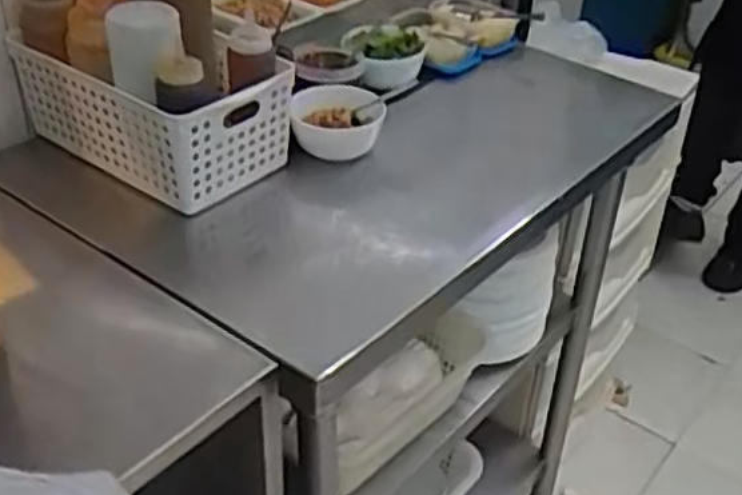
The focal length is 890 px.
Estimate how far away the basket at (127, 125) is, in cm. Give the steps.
Endpoints: (26, 111), (289, 139)
True size ≈ 27.2 cm
Size in the image = √((289 − 26)² + (139 − 111)²) = 264 px
Depth = focal length × true size ÷ size in the image = 890 × 27.2 ÷ 264 = 91.7 cm
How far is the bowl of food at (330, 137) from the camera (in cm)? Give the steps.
Endpoints: (290, 115), (386, 115)
True size ≈ 10.5 cm
Size in the image = 386 − 290 = 96 px
Depth = focal length × true size ÷ size in the image = 890 × 10.5 ÷ 96 = 97.3 cm
